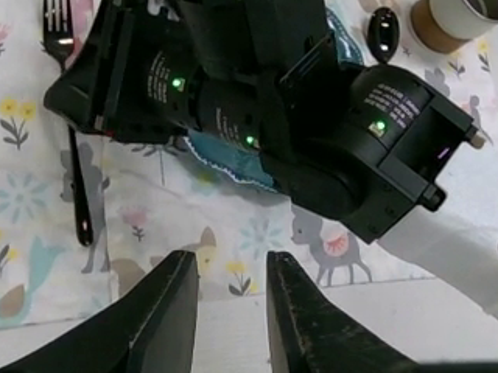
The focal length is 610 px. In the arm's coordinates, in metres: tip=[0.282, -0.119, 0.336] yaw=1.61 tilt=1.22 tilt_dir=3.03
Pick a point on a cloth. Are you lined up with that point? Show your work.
Cloth: at (7, 263)
Where the gripper would land if it went straight down: (75, 344)
Gap right in the image ≈ -0.052 m
Gap up in the image ≈ 0.055 m
Image right, in the arm's axes = (cos(yaw), sin(yaw)) = (cos(1.61), sin(1.61)) = (-0.039, 0.999)
Image up, in the arm's axes = (-sin(yaw), cos(yaw)) = (-0.999, -0.039)
Move = gap right · image right + gap up · image up = -0.052 · (-0.039, 0.999) + 0.055 · (-0.999, -0.039) = (-0.053, -0.054) m
Goal = tip + move = (0.282, -0.119) + (-0.053, -0.054) = (0.229, -0.173) m
Length of the move = √((-0.053)² + (-0.054)²) = 0.076 m
Lined up (within 0.02 m)? 0.076 ≥ 0.02, so no
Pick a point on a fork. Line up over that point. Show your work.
Fork: at (58, 30)
Where the gripper would land if it went straight down: (75, 344)
Gap right in the image ≈ -0.032 m
Gap up in the image ≈ 0.244 m
Image right, in the arm's axes = (cos(yaw), sin(yaw)) = (cos(1.61), sin(1.61)) = (-0.039, 0.999)
Image up, in the arm's axes = (-sin(yaw), cos(yaw)) = (-0.999, -0.039)
Move = gap right · image right + gap up · image up = -0.032 · (-0.039, 0.999) + 0.244 · (-0.999, -0.039) = (-0.243, -0.041) m
Goal = tip + move = (0.282, -0.119) + (-0.243, -0.041) = (0.039, -0.160) m
Length of the move = √((-0.243)² + (-0.041)²) = 0.246 m
Lined up before moving (within 0.02 m)? 0.246 ≥ 0.02, so no
